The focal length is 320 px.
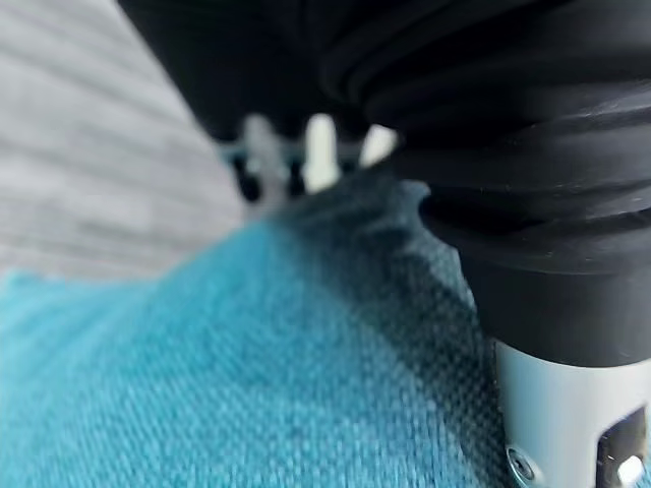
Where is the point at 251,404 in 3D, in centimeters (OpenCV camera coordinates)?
(-2.1, 3.7, 8.3)

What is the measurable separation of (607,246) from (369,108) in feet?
0.167

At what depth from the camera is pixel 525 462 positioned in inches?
3.13

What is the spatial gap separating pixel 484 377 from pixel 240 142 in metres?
0.126

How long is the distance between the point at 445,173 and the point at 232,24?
0.058 meters

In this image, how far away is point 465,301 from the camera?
95 millimetres

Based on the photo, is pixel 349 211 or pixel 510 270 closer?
pixel 510 270

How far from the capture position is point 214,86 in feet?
0.317

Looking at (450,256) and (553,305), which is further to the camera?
(450,256)

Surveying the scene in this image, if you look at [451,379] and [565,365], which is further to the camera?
[451,379]

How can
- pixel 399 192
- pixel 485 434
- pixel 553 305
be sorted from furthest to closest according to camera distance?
pixel 399 192, pixel 485 434, pixel 553 305

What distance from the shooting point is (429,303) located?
9.5 centimetres

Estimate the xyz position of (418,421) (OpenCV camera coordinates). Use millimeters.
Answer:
(22, 40, 81)

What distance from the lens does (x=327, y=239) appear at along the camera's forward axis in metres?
0.105

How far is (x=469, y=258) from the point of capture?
68 millimetres

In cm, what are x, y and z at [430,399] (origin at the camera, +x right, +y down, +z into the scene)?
(2.6, 3.6, 8.3)

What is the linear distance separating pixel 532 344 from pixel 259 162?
149mm

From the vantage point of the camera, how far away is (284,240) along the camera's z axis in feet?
0.349

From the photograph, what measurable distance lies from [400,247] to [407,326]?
0.026 m

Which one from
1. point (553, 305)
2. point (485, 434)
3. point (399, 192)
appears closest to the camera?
point (553, 305)

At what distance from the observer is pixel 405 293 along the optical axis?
0.097 m

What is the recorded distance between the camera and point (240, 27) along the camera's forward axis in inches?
2.85
